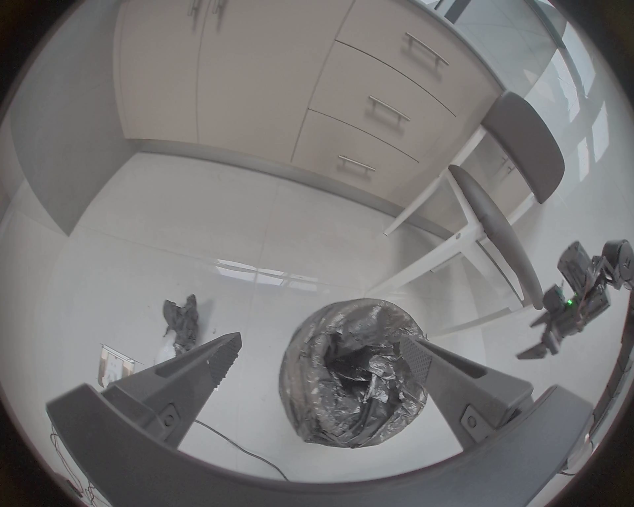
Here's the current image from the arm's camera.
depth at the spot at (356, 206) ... 80.7 cm
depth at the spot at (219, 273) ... 44.4 cm
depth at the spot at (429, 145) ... 48.3 cm
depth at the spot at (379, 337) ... 27.2 cm
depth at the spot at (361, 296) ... 57.3 cm
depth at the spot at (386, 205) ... 82.3 cm
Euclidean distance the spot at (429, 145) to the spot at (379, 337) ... 65.5 cm
